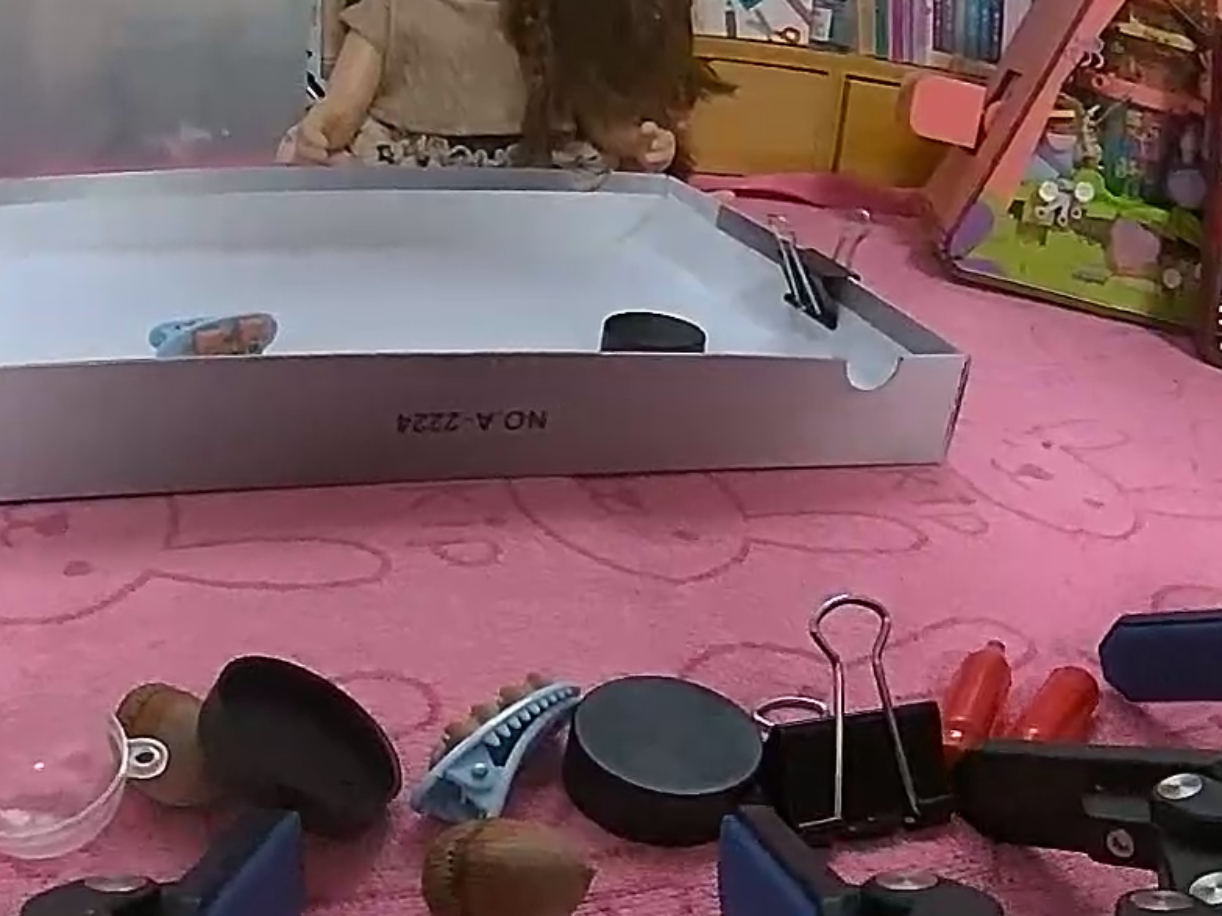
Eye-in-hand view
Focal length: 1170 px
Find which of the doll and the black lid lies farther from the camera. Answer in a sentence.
That's the doll.
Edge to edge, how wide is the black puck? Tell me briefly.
0.032 meters, roughly.
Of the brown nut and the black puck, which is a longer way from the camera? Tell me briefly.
Probably the black puck.
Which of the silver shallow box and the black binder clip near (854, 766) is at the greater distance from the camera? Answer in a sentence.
The silver shallow box is the farther one.
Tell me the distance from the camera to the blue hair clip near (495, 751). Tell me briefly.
Looks like 0.184 meters.
